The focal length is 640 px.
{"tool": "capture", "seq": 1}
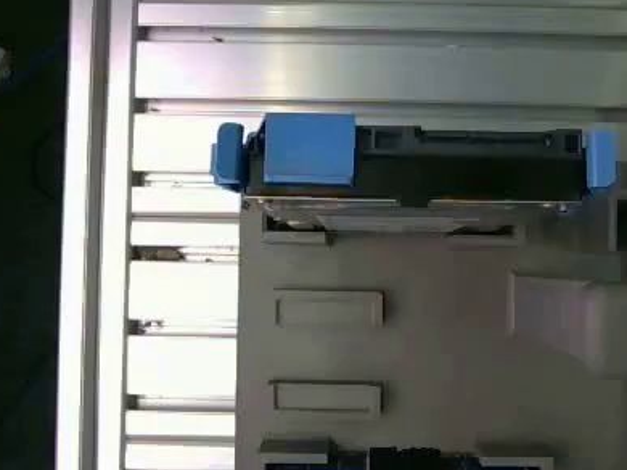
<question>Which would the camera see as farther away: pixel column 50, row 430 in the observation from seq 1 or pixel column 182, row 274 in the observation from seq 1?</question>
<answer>pixel column 50, row 430 in the observation from seq 1</answer>
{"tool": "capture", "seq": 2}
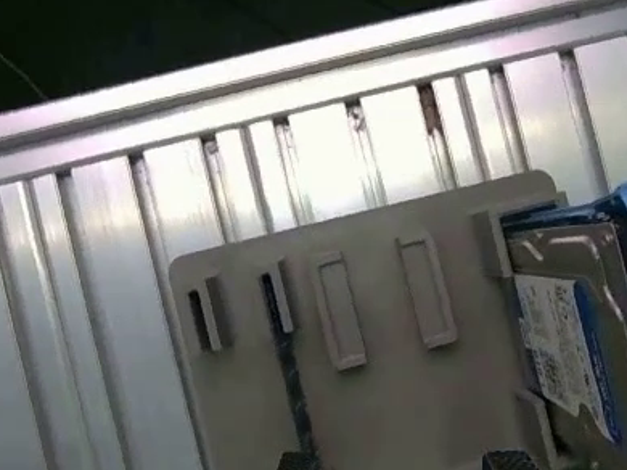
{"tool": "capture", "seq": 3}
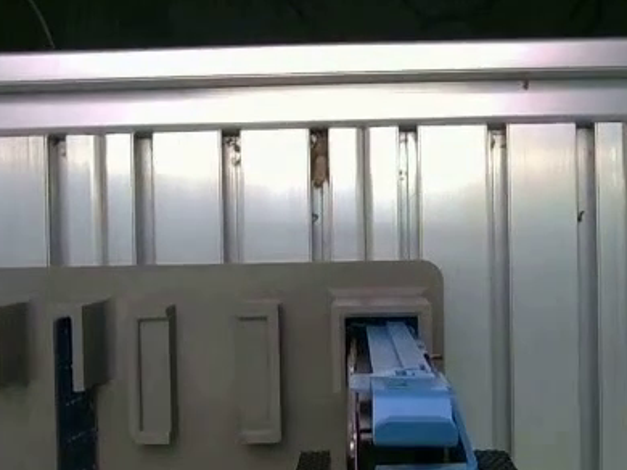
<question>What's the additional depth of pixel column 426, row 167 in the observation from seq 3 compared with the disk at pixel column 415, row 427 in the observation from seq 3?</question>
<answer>roughly 155 mm</answer>
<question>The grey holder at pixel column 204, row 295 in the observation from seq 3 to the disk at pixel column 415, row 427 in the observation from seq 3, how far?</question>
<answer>roughly 168 mm</answer>
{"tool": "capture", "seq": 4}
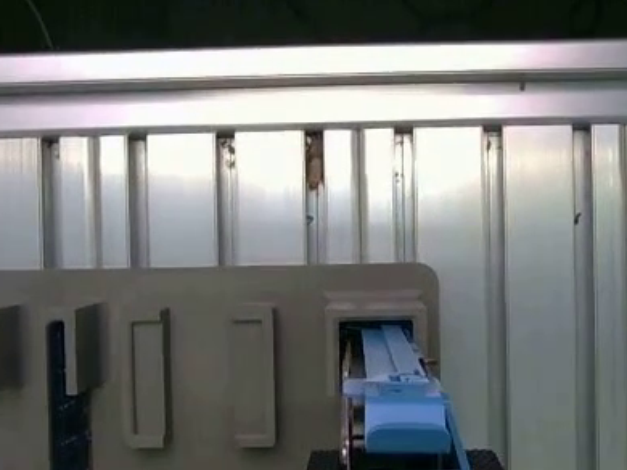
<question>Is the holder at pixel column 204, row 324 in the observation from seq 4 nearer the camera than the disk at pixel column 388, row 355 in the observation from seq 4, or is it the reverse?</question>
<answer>the disk</answer>
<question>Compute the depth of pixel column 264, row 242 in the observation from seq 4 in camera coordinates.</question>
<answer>roughly 283 mm</answer>
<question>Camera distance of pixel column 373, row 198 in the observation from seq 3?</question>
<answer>roughly 282 mm</answer>
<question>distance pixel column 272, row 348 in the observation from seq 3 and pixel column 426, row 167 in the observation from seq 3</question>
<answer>roughly 102 mm</answer>
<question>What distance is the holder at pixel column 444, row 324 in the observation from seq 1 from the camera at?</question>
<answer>roughly 322 mm</answer>
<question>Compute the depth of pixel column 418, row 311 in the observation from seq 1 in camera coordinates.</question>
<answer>roughly 323 mm</answer>
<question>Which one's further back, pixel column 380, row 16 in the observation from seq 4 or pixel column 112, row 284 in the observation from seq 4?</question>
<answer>pixel column 380, row 16 in the observation from seq 4</answer>
